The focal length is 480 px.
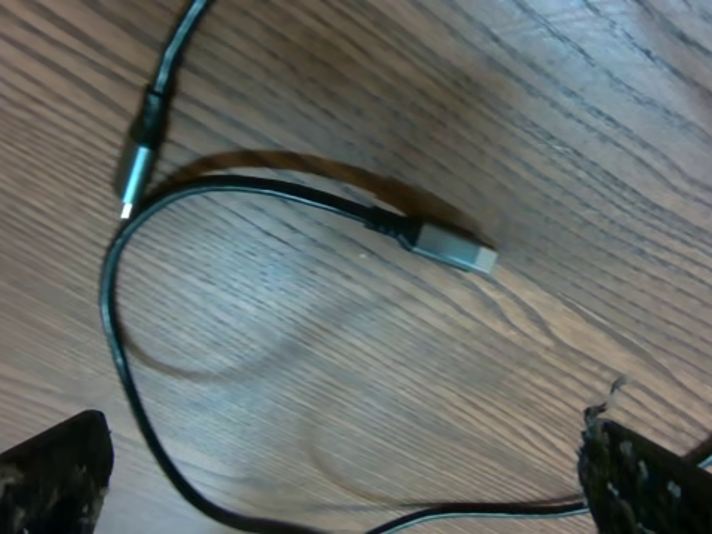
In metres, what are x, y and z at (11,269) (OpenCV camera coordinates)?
(-0.132, 0.001, 0.181)

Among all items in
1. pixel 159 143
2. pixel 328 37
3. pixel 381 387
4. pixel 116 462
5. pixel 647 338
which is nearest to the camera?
pixel 328 37

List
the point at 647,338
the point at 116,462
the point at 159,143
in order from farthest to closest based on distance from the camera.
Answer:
the point at 116,462 → the point at 647,338 → the point at 159,143

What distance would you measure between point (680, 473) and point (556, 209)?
0.089 metres

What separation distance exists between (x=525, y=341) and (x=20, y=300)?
0.644 ft

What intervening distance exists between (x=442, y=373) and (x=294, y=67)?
0.394 ft

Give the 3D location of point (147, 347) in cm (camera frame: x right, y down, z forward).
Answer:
(-8.6, 3.3, 19.6)

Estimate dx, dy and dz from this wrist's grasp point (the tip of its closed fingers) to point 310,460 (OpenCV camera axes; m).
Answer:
(-0.019, 0.057, 0.130)

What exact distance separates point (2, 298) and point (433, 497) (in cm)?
20.9

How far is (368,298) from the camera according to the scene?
0.170 metres

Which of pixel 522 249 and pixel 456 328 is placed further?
pixel 456 328

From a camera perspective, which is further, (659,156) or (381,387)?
(381,387)

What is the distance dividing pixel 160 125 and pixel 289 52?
0.045 meters

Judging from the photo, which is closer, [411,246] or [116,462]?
[411,246]

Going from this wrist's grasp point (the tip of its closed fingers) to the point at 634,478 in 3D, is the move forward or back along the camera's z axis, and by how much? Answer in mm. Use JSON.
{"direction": "back", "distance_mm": 18}

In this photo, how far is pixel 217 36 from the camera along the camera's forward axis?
128 mm

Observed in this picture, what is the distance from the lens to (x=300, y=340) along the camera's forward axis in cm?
18.4

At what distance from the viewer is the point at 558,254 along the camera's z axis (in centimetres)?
15.2

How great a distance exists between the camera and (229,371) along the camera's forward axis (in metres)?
0.198

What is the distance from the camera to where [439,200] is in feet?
0.482

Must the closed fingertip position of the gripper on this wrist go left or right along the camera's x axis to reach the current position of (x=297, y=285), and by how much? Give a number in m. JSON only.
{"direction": "left", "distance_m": 0.019}

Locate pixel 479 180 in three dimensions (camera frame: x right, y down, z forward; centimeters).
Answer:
(3.6, -2.5, 14.2)

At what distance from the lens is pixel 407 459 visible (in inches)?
8.53

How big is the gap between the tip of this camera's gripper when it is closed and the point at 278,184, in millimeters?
83

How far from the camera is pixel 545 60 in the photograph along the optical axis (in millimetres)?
123

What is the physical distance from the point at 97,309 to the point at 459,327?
5.49 inches

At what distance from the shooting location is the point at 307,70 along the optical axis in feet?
0.428
